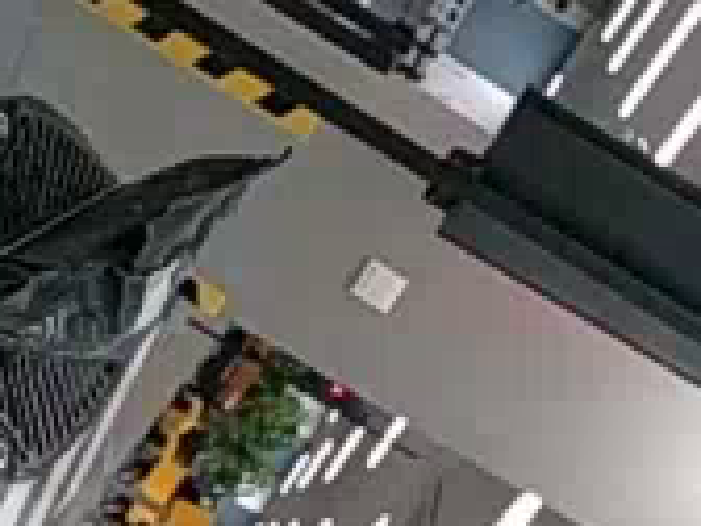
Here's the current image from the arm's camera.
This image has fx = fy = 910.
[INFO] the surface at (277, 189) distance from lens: 7.8 ft
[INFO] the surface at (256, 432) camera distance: 31.0 ft
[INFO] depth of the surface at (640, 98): 25.3 ft
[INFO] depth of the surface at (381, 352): 8.2 ft
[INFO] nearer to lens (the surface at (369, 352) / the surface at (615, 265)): The surface at (615, 265)
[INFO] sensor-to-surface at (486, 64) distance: 36.6 ft
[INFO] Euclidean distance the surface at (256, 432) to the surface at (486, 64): 17.3 ft
